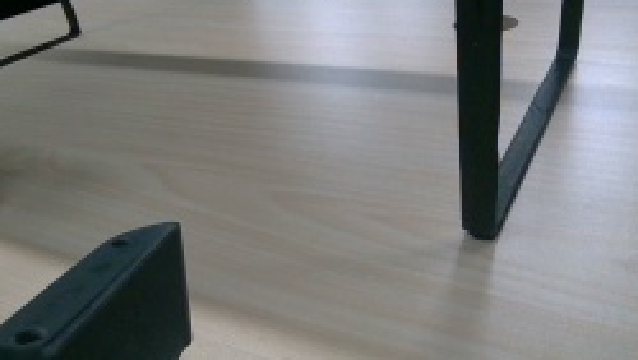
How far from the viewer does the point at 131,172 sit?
1.233ft

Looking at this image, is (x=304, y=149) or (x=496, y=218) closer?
(x=496, y=218)

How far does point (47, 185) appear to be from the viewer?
14.76 inches

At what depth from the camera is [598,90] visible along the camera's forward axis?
39.0 cm

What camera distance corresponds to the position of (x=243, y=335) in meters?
0.232

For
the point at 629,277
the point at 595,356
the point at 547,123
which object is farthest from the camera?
the point at 547,123

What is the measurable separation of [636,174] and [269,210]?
0.204 m

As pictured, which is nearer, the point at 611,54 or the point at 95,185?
the point at 95,185

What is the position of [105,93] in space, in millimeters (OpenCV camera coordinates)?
(-187, -76, 515)

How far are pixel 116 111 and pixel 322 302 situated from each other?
304 mm

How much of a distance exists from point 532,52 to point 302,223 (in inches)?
11.57

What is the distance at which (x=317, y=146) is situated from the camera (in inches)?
14.65

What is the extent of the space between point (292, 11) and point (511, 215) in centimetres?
48.5

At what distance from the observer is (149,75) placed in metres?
0.543

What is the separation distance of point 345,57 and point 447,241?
0.959ft

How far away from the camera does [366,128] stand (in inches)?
15.15

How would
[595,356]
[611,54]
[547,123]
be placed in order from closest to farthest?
[595,356] → [547,123] → [611,54]

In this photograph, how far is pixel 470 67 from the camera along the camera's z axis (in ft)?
0.731

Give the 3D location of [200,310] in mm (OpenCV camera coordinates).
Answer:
(-52, 58, 250)

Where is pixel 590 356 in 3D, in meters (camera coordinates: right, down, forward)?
(0.101, 0.066, 0.195)

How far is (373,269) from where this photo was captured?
257 mm

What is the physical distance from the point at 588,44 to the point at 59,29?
62.9 cm

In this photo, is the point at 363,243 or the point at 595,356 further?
the point at 363,243
